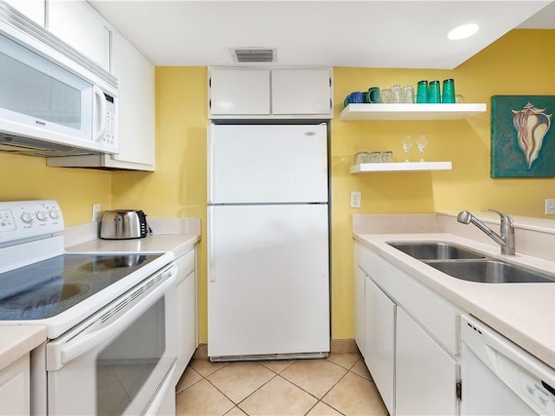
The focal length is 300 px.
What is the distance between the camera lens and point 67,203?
1.78 metres

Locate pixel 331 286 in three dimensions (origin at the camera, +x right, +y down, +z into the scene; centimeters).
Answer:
(41, 60, 225)

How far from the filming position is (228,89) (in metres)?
2.16

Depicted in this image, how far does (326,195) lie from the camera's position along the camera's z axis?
2.04 metres

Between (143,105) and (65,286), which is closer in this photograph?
(65,286)

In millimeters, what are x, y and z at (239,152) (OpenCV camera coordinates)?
(-252, -374, 2004)

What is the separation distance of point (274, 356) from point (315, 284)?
0.60 metres

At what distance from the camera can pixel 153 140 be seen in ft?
7.19

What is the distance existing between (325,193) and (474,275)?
982 millimetres

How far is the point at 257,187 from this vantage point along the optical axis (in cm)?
202

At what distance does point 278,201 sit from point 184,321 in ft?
3.21

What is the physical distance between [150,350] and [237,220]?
3.10ft

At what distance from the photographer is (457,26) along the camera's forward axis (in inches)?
64.1

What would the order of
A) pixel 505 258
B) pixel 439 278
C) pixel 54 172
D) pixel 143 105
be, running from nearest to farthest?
pixel 439 278 → pixel 505 258 → pixel 54 172 → pixel 143 105

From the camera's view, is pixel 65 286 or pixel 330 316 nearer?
pixel 65 286

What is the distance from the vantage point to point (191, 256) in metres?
2.08

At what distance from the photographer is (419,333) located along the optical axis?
119 centimetres

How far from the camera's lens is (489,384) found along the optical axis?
2.61 feet

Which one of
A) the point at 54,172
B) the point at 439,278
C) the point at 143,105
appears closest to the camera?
the point at 439,278

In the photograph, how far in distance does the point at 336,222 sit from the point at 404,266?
0.96 metres

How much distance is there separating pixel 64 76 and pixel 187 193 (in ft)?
3.85

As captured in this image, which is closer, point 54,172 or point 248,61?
point 54,172

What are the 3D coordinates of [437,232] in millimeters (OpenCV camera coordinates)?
(1218, 185, 2215)
